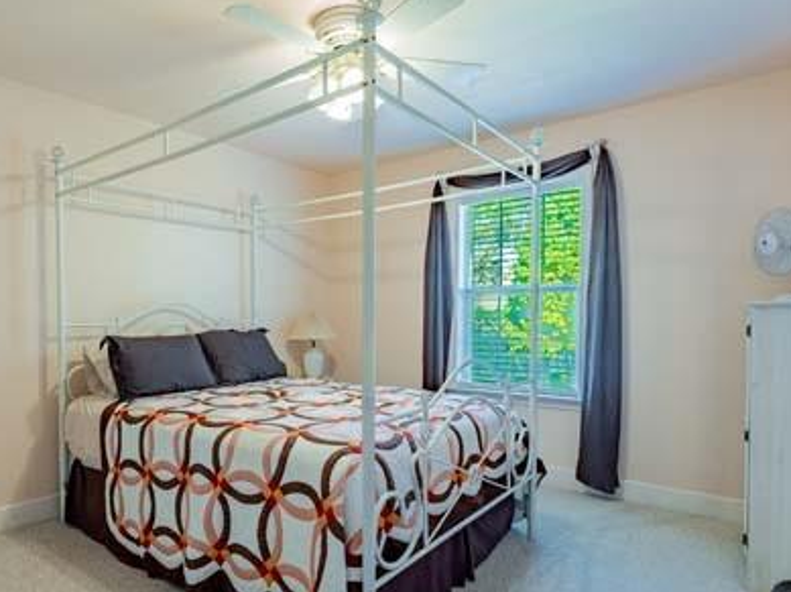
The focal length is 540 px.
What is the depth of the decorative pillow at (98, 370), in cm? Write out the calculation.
Endpoints: (91, 345), (107, 395)
True span ≈ 30.3 cm
Span in the image = √((107 − 91)² + (395 − 345)²) = 52 px
Depth = focal length × true span / span in the image = 540 × 30.3 / 52 = 314.7 cm
